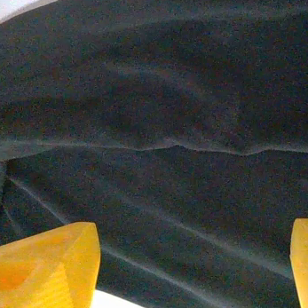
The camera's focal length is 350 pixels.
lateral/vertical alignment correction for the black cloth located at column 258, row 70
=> 3.6 centimetres to the right / 0.7 centimetres up
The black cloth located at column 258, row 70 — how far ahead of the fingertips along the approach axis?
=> 10.9 centimetres
